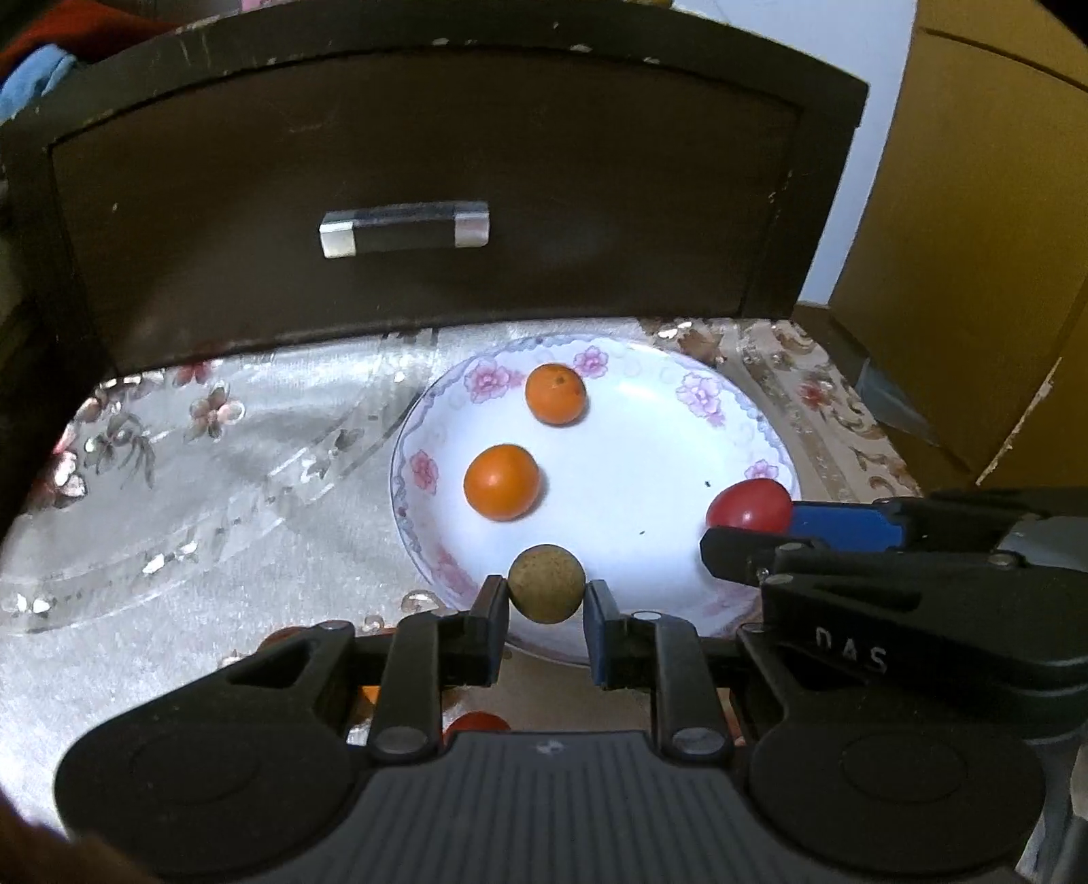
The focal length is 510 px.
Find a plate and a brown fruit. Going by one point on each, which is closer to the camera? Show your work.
Plate: pixel (742, 409), depth ≈ 24.4 cm
Brown fruit: pixel (546, 583), depth ≈ 14.4 cm
Compare the depths: 14.4 < 24.4
Closer: brown fruit
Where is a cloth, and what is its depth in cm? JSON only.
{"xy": [205, 531], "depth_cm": 20.8}
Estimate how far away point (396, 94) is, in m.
0.189
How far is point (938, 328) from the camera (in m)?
0.566
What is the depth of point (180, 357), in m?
0.265
